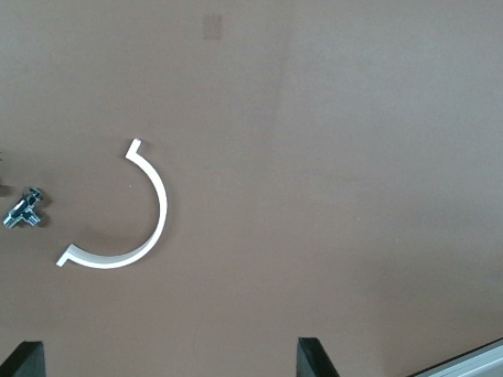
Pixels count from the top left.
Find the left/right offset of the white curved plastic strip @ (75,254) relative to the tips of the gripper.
6.0 in to the left
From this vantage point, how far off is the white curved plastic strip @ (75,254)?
Roughly 22.1 in
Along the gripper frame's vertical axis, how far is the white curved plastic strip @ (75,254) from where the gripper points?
2.3 in down
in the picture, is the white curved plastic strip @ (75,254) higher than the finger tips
Yes
